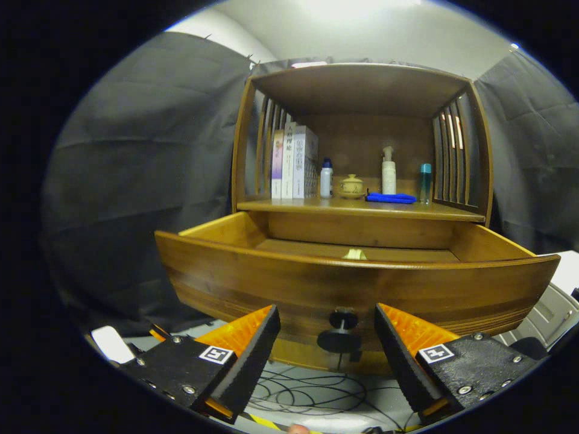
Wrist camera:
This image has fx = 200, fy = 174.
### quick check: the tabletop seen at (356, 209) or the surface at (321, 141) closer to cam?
tabletop seen at (356, 209)

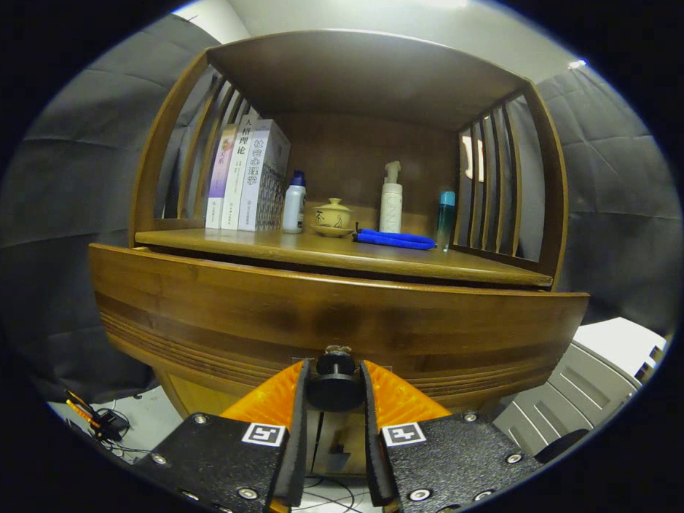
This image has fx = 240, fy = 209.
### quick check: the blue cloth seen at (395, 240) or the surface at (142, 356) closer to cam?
surface at (142, 356)

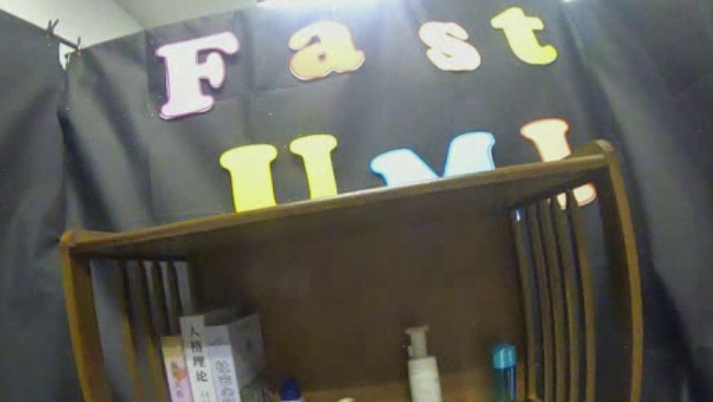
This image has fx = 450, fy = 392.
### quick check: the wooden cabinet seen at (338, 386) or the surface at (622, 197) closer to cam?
surface at (622, 197)

